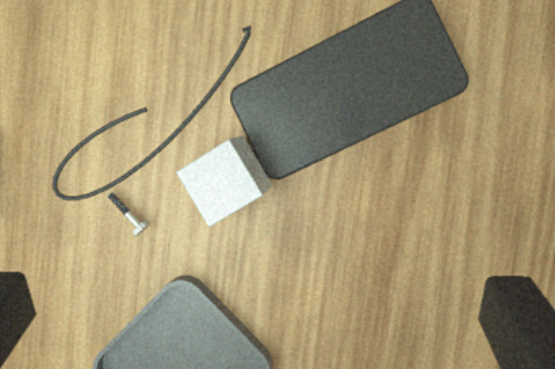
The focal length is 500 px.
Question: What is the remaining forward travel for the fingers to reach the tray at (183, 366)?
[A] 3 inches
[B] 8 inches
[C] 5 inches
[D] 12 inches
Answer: [B]

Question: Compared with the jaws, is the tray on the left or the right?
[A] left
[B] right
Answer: [A]

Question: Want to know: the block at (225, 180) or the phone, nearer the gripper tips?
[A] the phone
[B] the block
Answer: [B]

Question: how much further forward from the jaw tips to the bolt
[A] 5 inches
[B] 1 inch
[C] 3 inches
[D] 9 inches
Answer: [D]

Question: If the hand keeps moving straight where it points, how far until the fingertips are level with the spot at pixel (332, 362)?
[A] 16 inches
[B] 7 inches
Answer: [B]

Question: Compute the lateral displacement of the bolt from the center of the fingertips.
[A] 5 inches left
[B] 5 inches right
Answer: [A]

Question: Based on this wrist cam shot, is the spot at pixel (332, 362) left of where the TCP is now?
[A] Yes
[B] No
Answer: [B]

